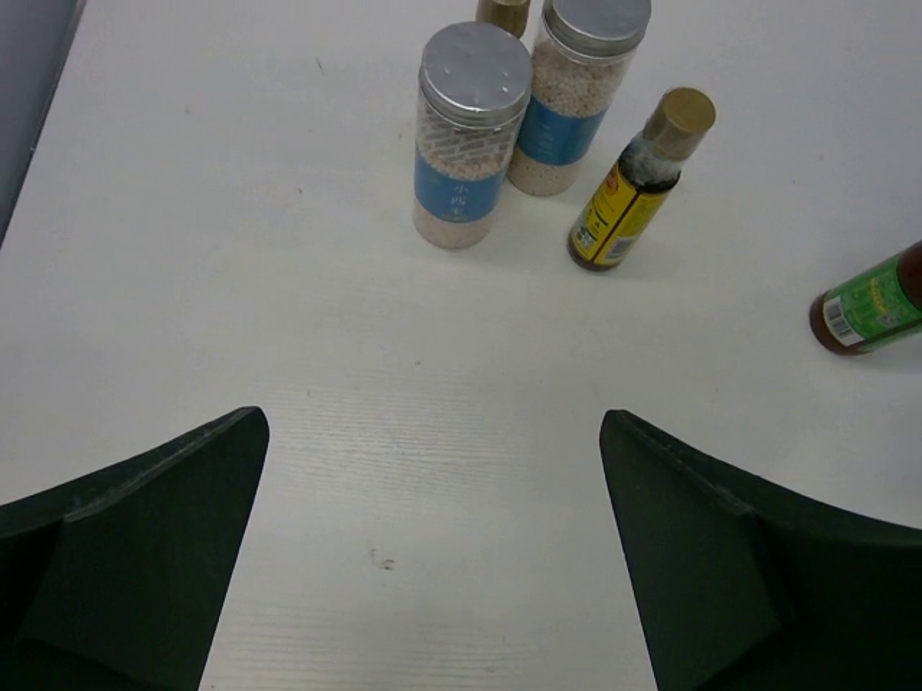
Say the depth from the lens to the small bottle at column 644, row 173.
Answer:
The small bottle at column 644, row 173 sits about 30.7 centimeters away.
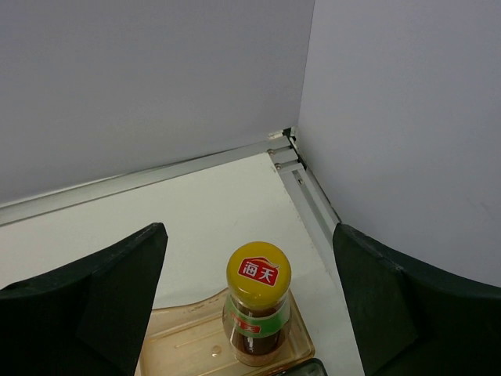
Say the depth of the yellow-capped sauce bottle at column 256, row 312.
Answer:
The yellow-capped sauce bottle at column 256, row 312 sits about 16.4 centimeters away.
